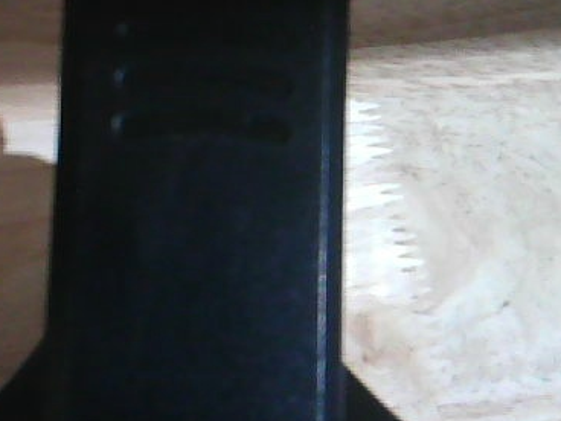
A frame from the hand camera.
What's the z-distance of the dark stapler at pixel <198, 203> from the camera? Reply in plain English.
=> 7.9 cm.
Of the surface at <81, 408> and the surface at <528, 148>, which lies nearer to the camera? Reply in plain English.
=> The surface at <81, 408> is closest.
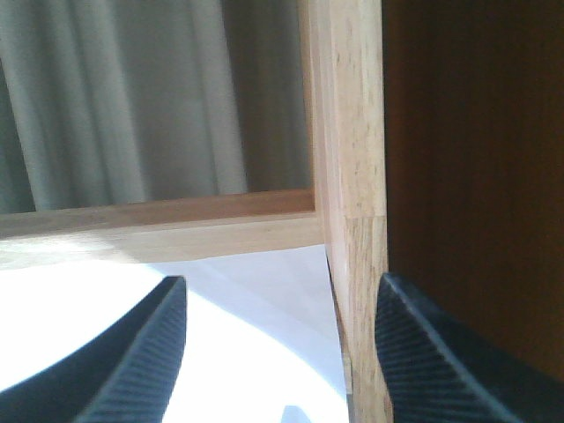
What's the z-distance of the surface at <160, 390> from the camera? Reply in plain English.
=> 9.2 cm.
Of the surface at <349, 240> and the surface at <202, 380>, which lies nearer to the camera? Reply in plain English.
=> The surface at <349, 240> is closest.
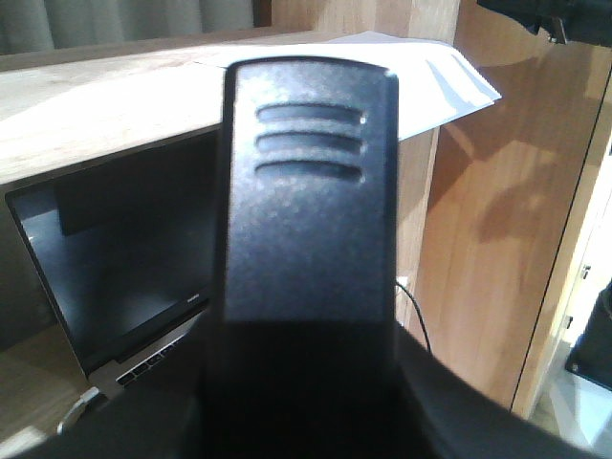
What's the z-distance of the stapler at pixel <308, 191> from the camera? Reply in plain English.
=> 8.4 cm.
Of the surface at <256, 117> and the surface at <115, 227>, which lies nearer to the camera? Reply in plain English.
=> The surface at <256, 117> is closest.
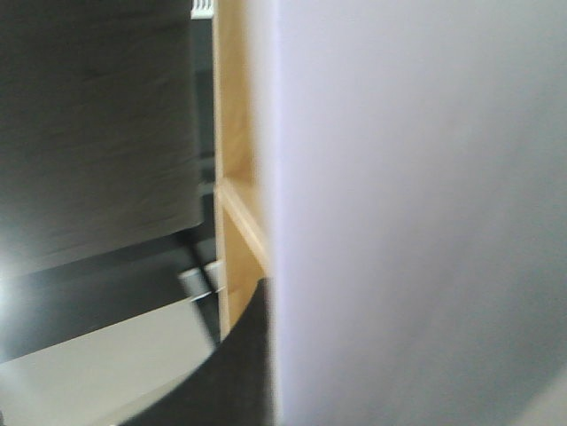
What's the z-distance of the surface at <535, 330> from the camera? Reply in plain English.
=> 12.4 cm.
